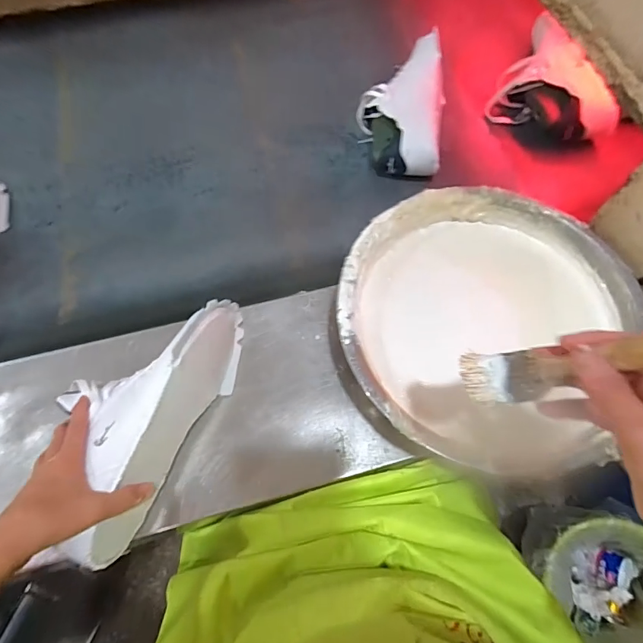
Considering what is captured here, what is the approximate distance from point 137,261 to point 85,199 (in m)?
0.154

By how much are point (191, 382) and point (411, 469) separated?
0.849 feet

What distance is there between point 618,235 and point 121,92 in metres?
0.815

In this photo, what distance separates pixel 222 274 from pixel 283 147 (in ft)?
0.830

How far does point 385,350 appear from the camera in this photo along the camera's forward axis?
487 mm

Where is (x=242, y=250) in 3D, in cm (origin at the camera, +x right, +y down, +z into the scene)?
(-11.8, -10.6, 64.4)

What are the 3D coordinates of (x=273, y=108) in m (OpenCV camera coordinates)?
(-0.105, -0.462, 0.929)

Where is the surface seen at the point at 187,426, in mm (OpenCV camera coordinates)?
(-149, 116, 475)

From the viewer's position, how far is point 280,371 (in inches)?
20.84

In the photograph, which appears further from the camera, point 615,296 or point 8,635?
point 615,296

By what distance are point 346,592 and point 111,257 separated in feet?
1.737

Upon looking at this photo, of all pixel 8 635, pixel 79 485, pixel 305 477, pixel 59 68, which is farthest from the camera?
pixel 59 68

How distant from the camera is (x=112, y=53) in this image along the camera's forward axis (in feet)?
2.670

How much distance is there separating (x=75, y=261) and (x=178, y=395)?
12.77 inches

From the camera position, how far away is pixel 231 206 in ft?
2.221

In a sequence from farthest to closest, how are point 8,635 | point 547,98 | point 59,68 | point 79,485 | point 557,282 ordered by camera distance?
point 59,68 > point 547,98 > point 557,282 > point 79,485 > point 8,635

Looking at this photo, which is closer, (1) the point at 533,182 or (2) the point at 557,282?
(2) the point at 557,282

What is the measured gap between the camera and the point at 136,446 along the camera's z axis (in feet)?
1.335

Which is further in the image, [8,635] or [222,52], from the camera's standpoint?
[222,52]

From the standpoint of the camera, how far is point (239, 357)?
531 mm

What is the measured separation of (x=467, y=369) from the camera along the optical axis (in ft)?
1.043

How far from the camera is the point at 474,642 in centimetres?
31.1

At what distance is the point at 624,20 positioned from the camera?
44.4 cm
